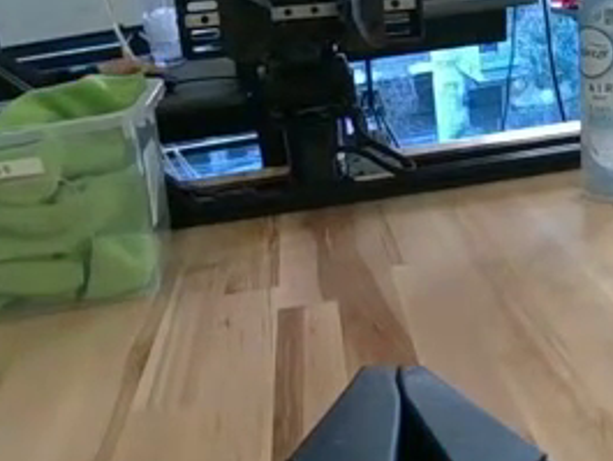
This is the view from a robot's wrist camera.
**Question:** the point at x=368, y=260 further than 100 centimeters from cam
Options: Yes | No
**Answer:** No

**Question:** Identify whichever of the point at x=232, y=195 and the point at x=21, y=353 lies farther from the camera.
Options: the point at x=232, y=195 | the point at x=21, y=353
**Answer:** the point at x=232, y=195

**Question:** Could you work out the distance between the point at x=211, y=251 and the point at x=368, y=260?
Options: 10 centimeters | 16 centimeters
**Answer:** 16 centimeters

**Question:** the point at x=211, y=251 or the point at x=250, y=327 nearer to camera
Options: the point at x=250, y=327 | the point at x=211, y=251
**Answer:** the point at x=250, y=327

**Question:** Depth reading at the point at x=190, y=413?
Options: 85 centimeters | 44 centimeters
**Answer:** 44 centimeters

